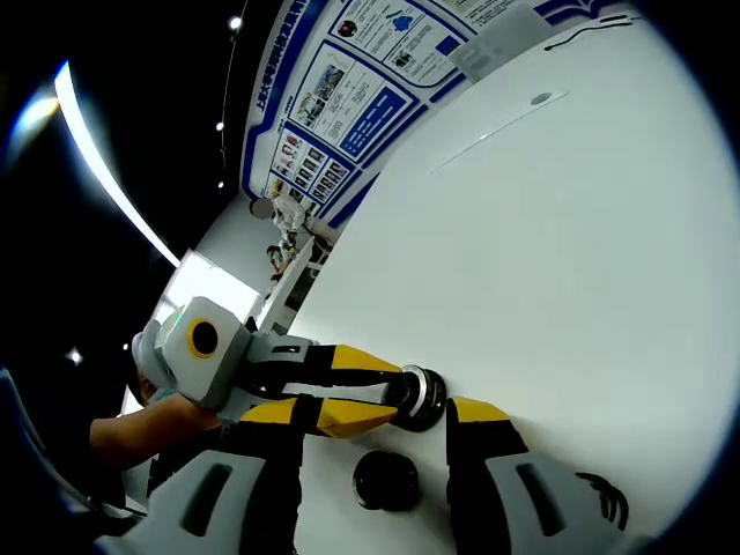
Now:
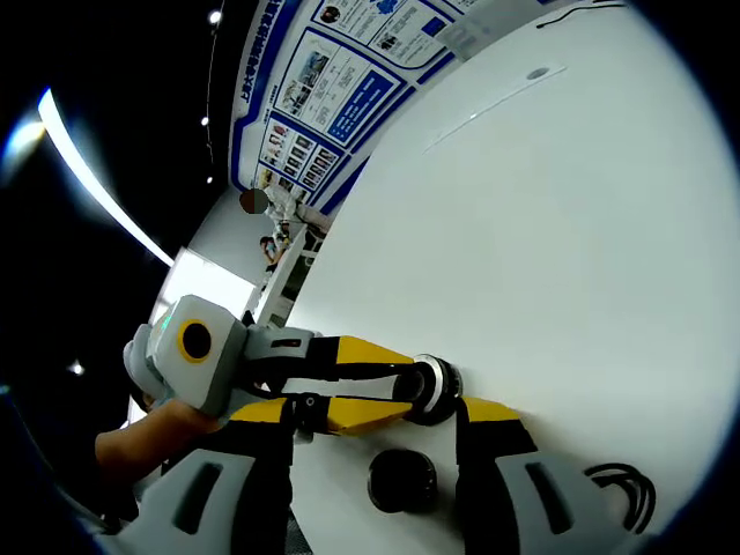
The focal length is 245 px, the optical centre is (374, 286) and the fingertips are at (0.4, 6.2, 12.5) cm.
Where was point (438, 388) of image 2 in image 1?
[422, 396]
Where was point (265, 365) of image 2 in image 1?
[265, 368]
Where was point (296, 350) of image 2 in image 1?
[295, 356]
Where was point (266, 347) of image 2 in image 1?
[267, 352]
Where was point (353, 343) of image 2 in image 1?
[347, 352]
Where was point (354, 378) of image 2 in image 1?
[346, 385]
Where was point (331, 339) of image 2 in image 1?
[328, 347]
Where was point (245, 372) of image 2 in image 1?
[245, 374]
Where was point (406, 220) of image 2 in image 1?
[408, 240]
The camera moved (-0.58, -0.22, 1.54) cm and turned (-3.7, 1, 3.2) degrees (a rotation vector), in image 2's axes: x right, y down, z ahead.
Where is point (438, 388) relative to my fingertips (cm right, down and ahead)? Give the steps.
Same point in image 1: (422, 396)
Lens distortion: too large to triangulate
Estimated depth ≈ 11.9 cm
Right of the camera ≈ 3.4 cm
Down from the camera ≈ 5.4 cm
Offset = (right, down, depth) - fingertips = (3.4, 5.4, 11.9) - (0.4, 6.2, 12.5) = (3.0, -0.8, -0.6) cm
Between the fingers? maybe
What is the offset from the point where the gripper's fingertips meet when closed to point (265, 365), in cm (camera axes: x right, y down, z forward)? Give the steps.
Same point in image 1: (265, 368)
Lens distortion: too large to triangulate
Estimated depth ≈ 15.7 cm
Right of the camera ≈ -7.8 cm
Down from the camera ≈ 5.7 cm
Offset = (right, down, depth) - fingertips = (-7.8, 5.7, 15.7) - (0.4, 6.2, 12.5) = (-8.2, -0.5, 3.2) cm
Between the fingers? no
